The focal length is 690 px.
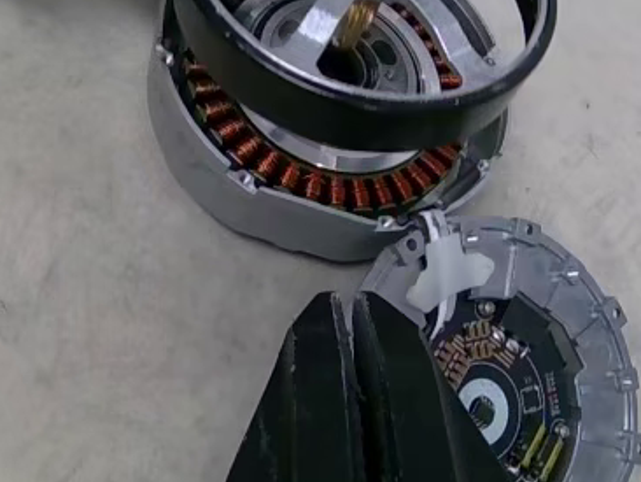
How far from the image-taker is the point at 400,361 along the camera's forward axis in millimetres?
79

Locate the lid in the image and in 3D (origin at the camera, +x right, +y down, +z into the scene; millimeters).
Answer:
[533,400], at (46, 35, 156)

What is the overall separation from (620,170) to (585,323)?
3.10 inches

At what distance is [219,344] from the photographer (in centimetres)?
15.0

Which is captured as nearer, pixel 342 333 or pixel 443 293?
pixel 342 333

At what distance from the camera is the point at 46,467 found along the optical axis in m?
0.13

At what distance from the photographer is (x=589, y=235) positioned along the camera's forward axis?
0.670 feet

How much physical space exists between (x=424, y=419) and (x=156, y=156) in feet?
0.36

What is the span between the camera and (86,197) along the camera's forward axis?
152 millimetres

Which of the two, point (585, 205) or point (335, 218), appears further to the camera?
point (585, 205)

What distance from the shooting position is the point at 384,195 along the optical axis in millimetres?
152

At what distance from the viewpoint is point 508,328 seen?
0.16 metres

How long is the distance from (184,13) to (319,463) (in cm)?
9.7

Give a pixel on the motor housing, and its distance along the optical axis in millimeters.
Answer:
[307,183], 147 millimeters

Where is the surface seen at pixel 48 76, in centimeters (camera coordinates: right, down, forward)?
(-6.6, -4.0, 16.0)

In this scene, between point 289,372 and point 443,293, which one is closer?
point 289,372

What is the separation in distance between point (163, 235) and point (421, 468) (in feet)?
0.33

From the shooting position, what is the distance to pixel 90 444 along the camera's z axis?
0.435ft

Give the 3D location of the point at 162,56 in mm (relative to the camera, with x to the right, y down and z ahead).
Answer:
(-34, -40, 145)
